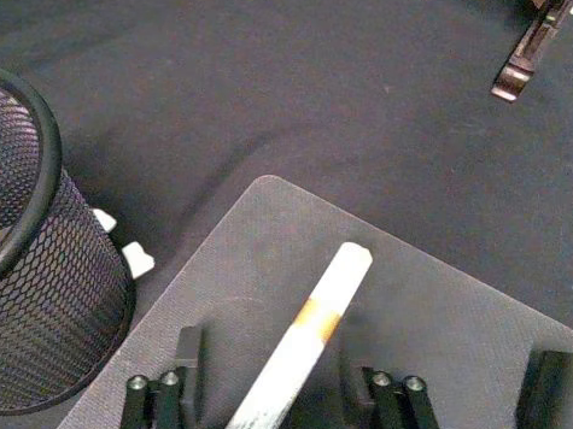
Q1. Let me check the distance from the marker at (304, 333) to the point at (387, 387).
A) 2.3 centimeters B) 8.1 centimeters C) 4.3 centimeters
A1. C

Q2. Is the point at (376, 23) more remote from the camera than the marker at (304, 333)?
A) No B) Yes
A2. B

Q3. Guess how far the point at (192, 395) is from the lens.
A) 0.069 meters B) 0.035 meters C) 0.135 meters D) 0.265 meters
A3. C

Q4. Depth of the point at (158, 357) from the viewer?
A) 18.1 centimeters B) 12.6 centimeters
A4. A

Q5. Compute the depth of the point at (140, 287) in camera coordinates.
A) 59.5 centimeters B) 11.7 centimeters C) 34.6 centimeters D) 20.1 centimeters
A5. D

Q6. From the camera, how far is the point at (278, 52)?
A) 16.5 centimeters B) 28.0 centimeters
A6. B

